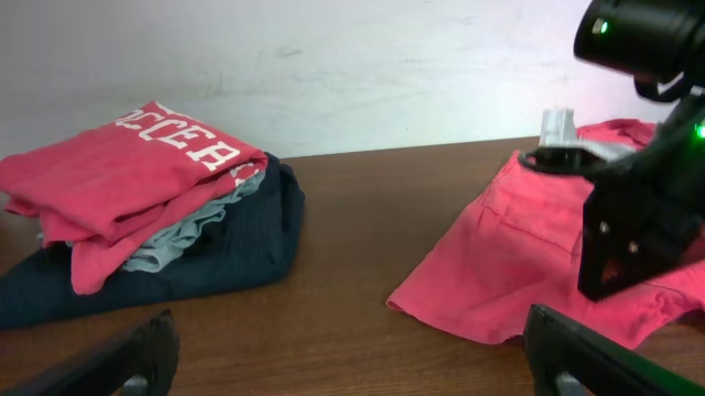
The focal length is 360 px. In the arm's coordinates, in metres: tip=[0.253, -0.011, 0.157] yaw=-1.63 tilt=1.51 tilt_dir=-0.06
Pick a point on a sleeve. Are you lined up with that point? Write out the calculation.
Sleeve: pixel (485, 275)
Where the gripper would land if it went straight down: below the image
Offset right in the image ≈ 0.118 m
Offset up in the image ≈ 0.195 m
Image right, in the arm's axes = (cos(yaw), sin(yaw)) = (cos(-1.63), sin(-1.63)) = (-0.059, -0.998)
Image up, in the arm's axes = (-sin(yaw), cos(yaw)) = (0.998, -0.059)
Move = offset right × image right + offset up × image up = 0.118 × (-0.059, -0.998) + 0.195 × (0.998, -0.059) = (0.188, -0.129) m
Target = tip + move = (0.253, -0.011) + (0.188, -0.129) = (0.441, -0.140) m
Length of the move = √(0.188² + (-0.129)²) = 0.228 m
Lined up (within 0.02 m)? 0.228 ≥ 0.02, so no
